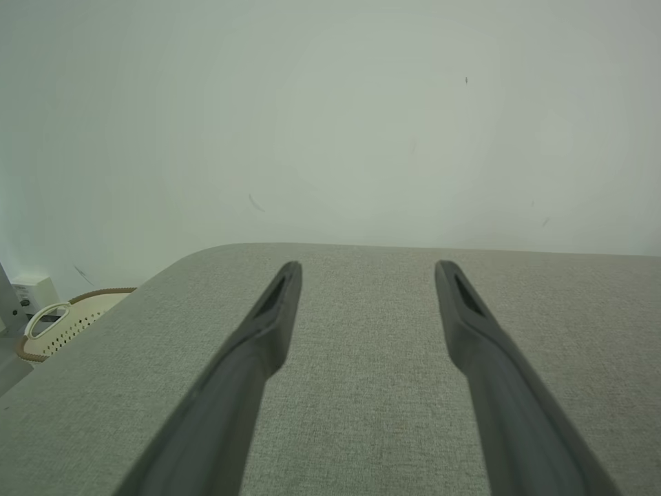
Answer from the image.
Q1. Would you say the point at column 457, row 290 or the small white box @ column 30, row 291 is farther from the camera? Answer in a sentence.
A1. Of the point at column 457, row 290 and the small white box @ column 30, row 291, the more remote from the camera is the small white box @ column 30, row 291.

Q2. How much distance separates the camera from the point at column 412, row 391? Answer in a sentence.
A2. The point at column 412, row 391 lies at roughly 9.1 inches from the camera.

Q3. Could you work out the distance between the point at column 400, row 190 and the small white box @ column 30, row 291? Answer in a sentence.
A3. Measured in 3D, the distance from the point at column 400, row 190 to the small white box @ column 30, row 291 is 32.6 inches.

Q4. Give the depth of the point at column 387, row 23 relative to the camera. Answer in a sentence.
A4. From the viewpoint of this photo, the point at column 387, row 23 is 20.8 inches away.

